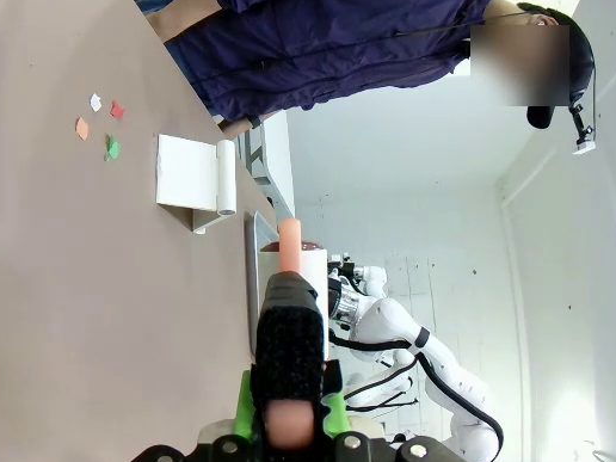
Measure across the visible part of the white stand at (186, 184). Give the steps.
Actual span ~ 10.9 cm
Opposite edges: (156, 184), (235, 184)
Span in the image = 235 - 156 = 79 px
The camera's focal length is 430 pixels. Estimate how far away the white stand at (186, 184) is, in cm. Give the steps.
Distance = focal length * actual span / span in the image = 430 * 10.9 / 79 = 59.3 cm
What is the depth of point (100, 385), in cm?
38.6
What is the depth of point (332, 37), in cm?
78.3
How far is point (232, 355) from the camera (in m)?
0.800
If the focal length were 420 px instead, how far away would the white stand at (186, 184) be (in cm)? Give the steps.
Distance = focal length * actual span / span in the image = 420 * 10.9 / 79 = 57.9 cm
